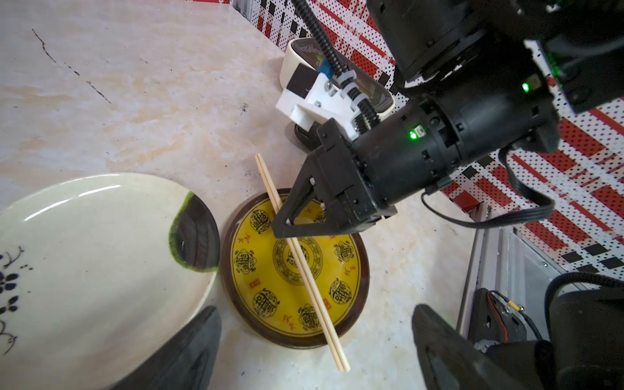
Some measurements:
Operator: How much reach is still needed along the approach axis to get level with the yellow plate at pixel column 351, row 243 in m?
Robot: I'd say 0.141 meters.
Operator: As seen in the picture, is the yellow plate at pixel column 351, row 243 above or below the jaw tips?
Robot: In the picture, the yellow plate at pixel column 351, row 243 is above the jaw tips.
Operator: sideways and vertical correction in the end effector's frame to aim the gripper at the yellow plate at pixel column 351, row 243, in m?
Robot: Move the gripper 0.042 meters right and 0.076 meters down.
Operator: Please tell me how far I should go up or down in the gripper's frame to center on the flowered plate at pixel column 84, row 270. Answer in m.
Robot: It's 0.033 meters down in the gripper's frame.
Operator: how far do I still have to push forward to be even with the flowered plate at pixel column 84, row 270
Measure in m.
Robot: The flowered plate at pixel column 84, row 270 is 0.059 meters ahead.
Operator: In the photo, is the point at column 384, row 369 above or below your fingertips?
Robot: The point at column 384, row 369 appears below the fingertips in the photo.
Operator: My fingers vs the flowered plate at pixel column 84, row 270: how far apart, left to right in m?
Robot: Roughly 0.171 meters left.
